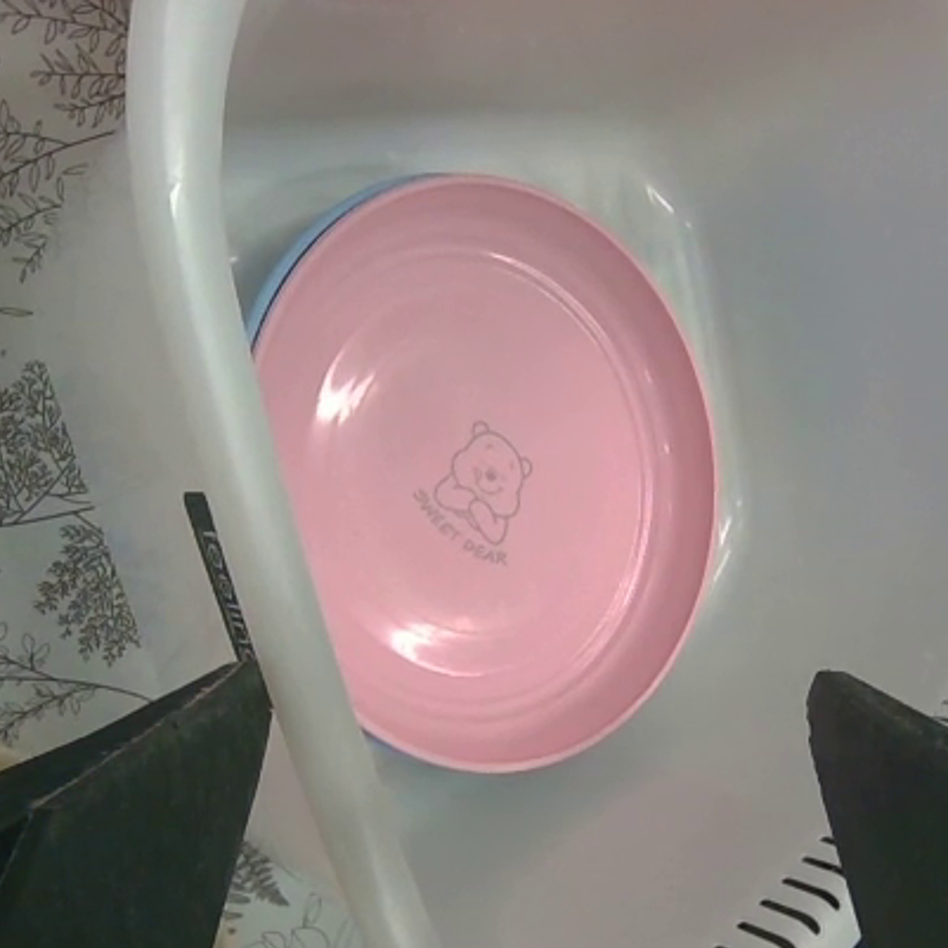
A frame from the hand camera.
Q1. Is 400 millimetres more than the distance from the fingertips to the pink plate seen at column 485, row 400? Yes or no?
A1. yes

